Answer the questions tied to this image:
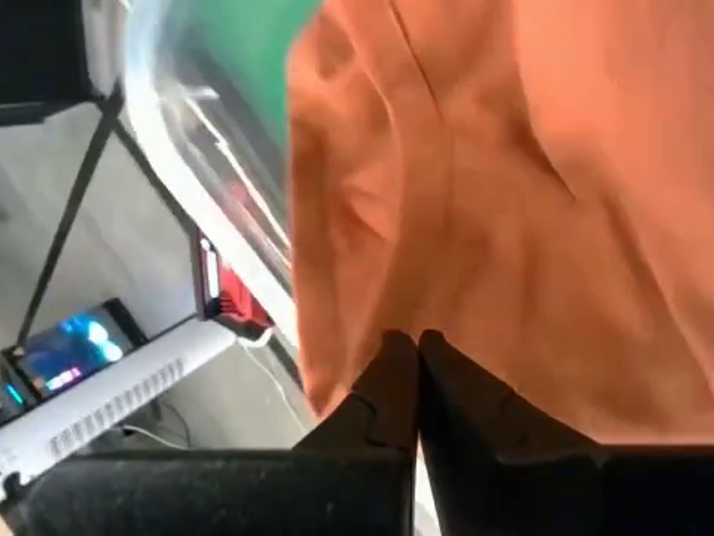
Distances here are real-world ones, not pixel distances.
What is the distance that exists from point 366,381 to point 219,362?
2.092 meters

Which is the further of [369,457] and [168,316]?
[168,316]

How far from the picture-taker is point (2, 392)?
7.032 ft

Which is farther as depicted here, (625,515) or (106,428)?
(106,428)

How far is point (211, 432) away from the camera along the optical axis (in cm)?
235.2

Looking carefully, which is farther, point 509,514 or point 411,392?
point 411,392

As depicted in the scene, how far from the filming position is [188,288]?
197.4cm

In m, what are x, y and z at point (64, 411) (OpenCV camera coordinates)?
(-0.789, 0.388, 1.302)

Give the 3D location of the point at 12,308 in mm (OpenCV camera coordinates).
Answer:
(-2342, 279, 3290)

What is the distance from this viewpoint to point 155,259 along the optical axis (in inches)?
79.62

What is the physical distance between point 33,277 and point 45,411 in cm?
194.4

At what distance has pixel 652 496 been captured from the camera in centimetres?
3.5

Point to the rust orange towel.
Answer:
[557, 224]

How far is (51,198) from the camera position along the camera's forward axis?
2.348m

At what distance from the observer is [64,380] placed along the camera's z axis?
212.7 centimetres

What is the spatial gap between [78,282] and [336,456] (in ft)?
9.523

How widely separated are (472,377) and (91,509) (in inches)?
2.31

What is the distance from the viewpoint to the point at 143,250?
2049 millimetres
